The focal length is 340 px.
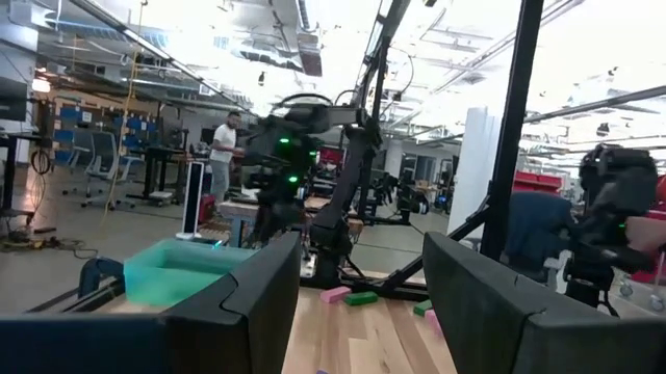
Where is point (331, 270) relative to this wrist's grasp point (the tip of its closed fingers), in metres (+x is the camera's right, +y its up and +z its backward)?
(-0.019, -0.165, -0.662)

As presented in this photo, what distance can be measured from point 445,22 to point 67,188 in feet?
17.269

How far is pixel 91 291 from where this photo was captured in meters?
0.611

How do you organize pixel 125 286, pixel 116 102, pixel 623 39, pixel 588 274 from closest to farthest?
pixel 125 286
pixel 588 274
pixel 623 39
pixel 116 102

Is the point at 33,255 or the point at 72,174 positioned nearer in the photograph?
the point at 33,255

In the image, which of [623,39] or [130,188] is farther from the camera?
[130,188]

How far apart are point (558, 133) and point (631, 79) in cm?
96.4

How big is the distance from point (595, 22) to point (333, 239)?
394.8 centimetres

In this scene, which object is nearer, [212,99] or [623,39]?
[623,39]

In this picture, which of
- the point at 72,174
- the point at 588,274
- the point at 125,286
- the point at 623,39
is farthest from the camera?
the point at 72,174

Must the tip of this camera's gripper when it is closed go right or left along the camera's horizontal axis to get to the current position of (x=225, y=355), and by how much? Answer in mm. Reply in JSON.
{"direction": "left", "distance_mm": 26}

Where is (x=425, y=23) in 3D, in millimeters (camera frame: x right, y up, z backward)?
(1009, 1875, -3766)

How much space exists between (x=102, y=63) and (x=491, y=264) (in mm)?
6259

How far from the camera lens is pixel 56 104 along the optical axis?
4.567 metres

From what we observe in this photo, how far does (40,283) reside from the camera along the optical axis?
8.084ft

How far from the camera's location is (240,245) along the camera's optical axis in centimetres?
191.0

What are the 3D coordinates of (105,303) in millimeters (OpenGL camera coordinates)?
(-382, -190, -556)

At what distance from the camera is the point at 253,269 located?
3.00 inches

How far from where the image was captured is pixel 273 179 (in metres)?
0.598

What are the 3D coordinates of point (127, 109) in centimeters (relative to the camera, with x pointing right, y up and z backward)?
(-312.8, 121.5, -504.2)

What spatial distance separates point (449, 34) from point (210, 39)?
3332mm

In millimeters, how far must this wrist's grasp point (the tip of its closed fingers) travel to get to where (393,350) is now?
499

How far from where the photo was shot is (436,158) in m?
4.992

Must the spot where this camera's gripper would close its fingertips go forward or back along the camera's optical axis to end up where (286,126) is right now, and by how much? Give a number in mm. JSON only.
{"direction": "forward", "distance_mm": 474}

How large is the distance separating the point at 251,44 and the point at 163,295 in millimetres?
5037

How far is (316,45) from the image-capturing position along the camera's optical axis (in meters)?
4.374

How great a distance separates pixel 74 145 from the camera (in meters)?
4.549
